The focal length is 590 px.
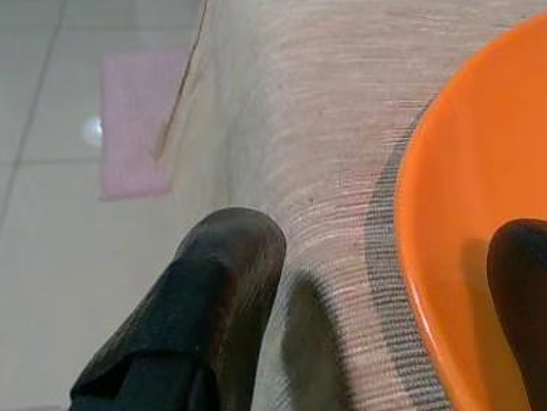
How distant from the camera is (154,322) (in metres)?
0.071

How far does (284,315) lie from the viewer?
0.124 metres

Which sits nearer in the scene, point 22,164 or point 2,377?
point 2,377

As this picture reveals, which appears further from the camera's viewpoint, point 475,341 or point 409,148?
point 409,148

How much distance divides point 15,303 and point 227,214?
0.993 meters

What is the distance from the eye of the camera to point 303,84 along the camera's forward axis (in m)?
0.167

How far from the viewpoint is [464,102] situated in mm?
139

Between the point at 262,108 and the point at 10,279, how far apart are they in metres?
0.978

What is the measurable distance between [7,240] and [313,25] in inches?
40.36

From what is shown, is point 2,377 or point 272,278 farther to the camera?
point 2,377

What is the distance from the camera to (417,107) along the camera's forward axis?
15.7cm

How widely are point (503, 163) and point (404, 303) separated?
0.050 m

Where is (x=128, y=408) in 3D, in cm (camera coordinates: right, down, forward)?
(-1.5, 2.1, 6.3)

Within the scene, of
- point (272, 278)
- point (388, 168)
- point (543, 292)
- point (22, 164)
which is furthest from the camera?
point (22, 164)

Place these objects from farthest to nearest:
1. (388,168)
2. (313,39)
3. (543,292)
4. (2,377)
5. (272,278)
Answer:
(2,377) > (313,39) > (388,168) > (272,278) > (543,292)

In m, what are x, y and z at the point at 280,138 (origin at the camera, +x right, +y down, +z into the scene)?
(0.002, -0.018, 0.154)

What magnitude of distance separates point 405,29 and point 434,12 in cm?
1.9

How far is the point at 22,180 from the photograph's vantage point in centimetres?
118.2

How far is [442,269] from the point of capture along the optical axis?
0.356 feet

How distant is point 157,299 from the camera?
0.076 meters

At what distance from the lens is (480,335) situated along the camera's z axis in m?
0.100

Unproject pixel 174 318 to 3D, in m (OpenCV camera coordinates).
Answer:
(-0.012, 0.014, 0.072)

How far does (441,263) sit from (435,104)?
1.75 inches
